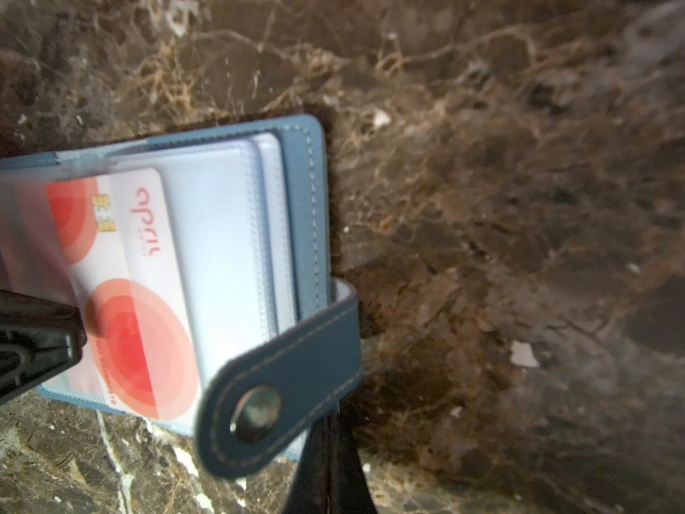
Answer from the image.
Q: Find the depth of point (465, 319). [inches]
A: That's 3.1 inches.
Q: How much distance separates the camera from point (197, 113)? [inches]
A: I'd say 3.5 inches.
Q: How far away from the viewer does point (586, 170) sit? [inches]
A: Depth: 2.6 inches.
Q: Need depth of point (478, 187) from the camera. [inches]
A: About 2.9 inches from the camera.
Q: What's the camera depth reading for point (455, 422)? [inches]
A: Maybe 3.4 inches.
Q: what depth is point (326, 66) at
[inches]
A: It's 3.0 inches away.
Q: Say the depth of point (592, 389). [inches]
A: The camera is 2.9 inches from point (592, 389).
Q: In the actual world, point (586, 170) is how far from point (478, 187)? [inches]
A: That's roughly 0.8 inches.
